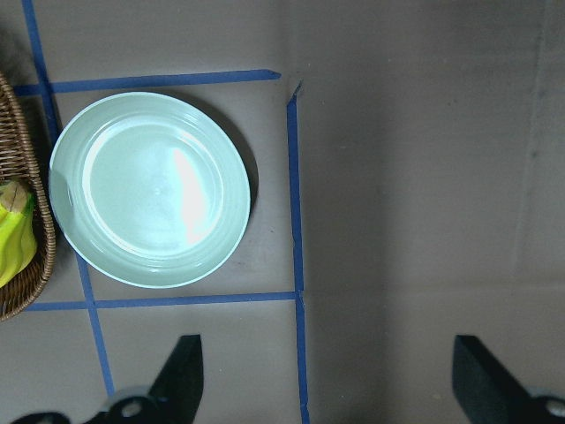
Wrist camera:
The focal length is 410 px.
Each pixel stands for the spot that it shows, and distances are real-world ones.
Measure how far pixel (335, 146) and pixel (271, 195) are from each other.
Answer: 8.3 cm
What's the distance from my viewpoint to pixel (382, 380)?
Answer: 49.2 cm
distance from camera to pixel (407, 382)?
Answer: 49.3 cm
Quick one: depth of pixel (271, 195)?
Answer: 42.5 cm
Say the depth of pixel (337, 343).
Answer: 47.6 cm
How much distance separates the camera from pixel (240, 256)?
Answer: 44.4 cm
